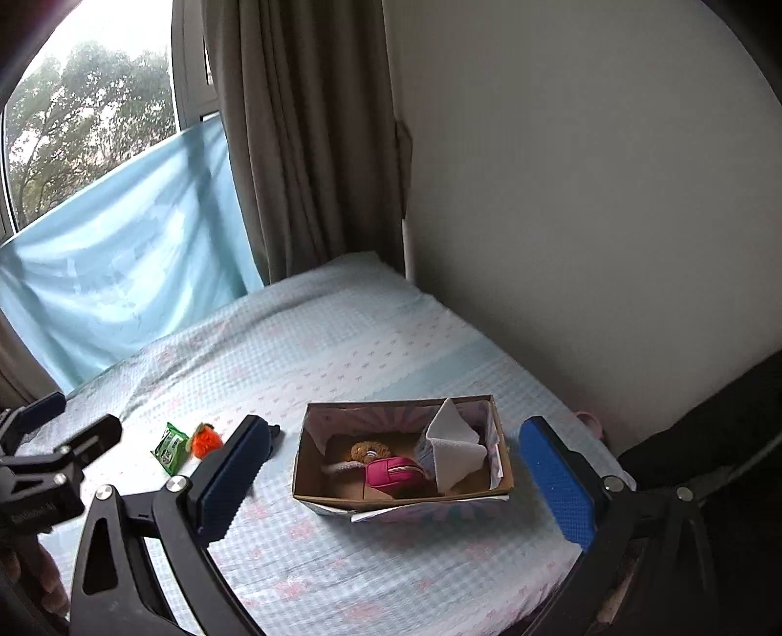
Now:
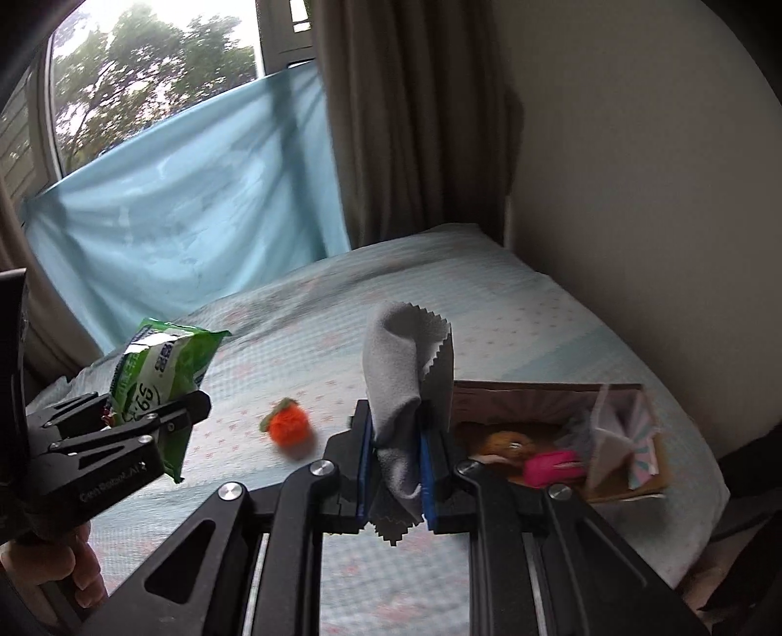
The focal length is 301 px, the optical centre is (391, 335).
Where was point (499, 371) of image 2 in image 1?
[370, 390]
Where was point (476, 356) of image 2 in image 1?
[350, 379]
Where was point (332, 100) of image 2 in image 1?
[234, 152]
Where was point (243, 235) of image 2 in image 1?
[172, 280]
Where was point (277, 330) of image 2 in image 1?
[199, 367]
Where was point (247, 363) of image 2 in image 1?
[177, 396]
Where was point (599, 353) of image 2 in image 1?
[473, 365]
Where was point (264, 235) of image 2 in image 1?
[190, 278]
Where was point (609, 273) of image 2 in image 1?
[493, 286]
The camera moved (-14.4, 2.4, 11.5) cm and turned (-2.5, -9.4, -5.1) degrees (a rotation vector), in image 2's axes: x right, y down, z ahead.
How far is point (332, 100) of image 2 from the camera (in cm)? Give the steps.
In image 1: (234, 152)
Lens distortion: too large to triangulate
Depth by eye ≈ 60.3 cm
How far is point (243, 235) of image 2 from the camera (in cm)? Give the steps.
In image 1: (172, 280)
Lens distortion: too large to triangulate
Depth by eye ≈ 90.0 cm
